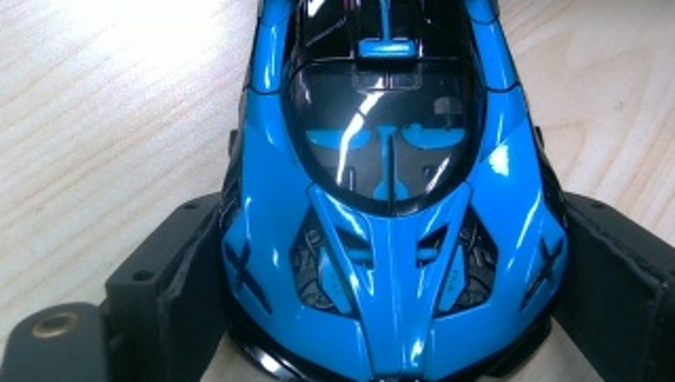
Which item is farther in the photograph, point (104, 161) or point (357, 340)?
point (104, 161)

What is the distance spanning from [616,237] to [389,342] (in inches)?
1.57

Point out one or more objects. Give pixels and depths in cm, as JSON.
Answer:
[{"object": "car", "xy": [387, 201], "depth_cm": 7.7}]

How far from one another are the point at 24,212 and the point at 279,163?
0.078m

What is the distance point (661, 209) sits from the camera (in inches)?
4.54

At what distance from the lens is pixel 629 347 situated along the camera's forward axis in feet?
0.220

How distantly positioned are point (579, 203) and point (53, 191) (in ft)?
0.405

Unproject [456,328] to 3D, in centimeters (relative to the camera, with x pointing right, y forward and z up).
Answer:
(1.9, 7.2, -2.2)

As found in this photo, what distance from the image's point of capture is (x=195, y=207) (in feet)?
0.283

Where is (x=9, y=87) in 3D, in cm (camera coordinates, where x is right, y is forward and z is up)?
(-9.8, 13.7, 3.1)

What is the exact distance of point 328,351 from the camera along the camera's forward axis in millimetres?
73

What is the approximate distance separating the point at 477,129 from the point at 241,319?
2.12 inches

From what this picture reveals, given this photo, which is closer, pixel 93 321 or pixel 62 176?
pixel 93 321

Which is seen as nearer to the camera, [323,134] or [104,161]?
[323,134]

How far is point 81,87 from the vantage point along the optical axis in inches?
5.38

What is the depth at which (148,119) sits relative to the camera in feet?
0.428

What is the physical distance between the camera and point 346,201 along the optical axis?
7.7 cm

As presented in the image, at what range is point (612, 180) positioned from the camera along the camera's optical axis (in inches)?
4.72
